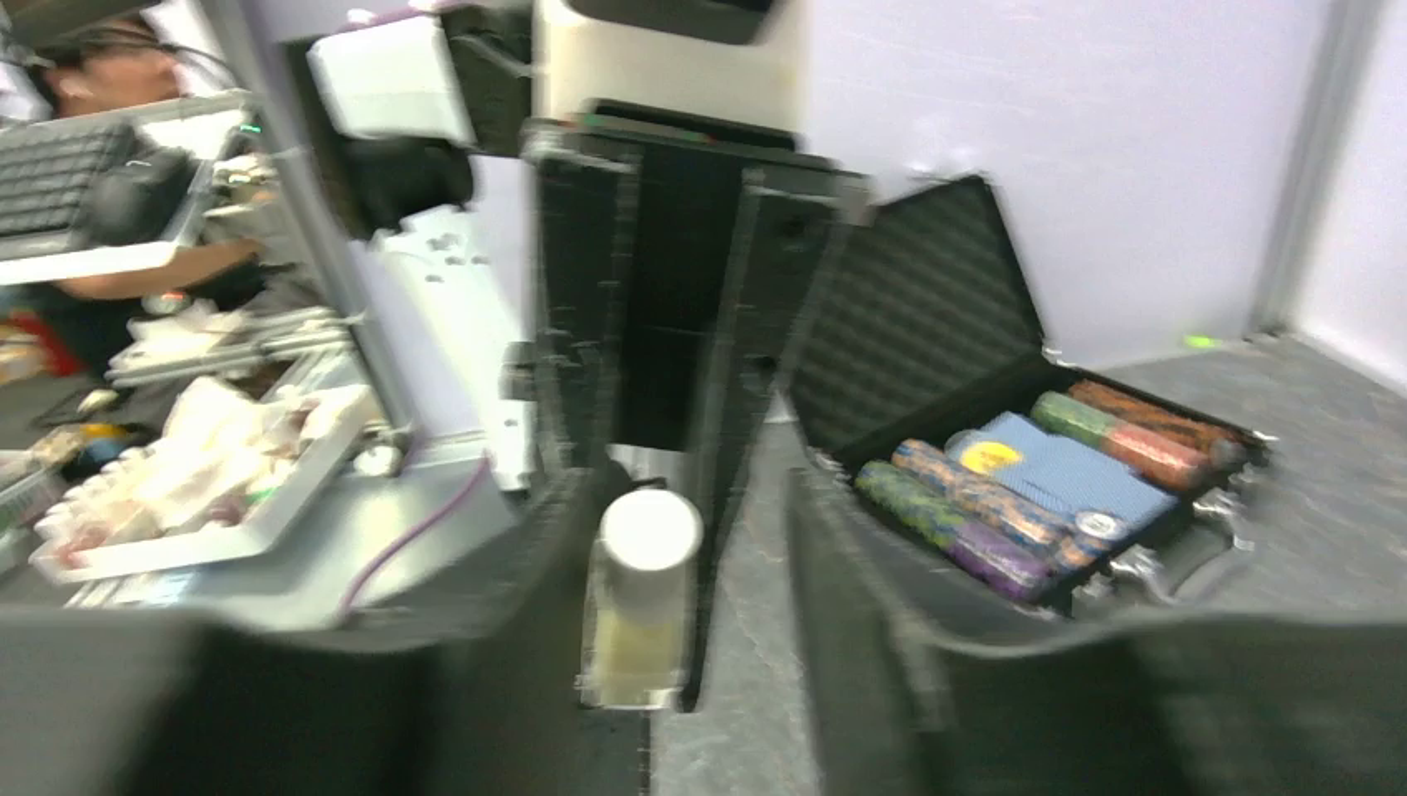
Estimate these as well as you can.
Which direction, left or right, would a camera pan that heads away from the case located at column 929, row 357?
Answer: left
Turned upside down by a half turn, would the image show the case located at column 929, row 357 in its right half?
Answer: no
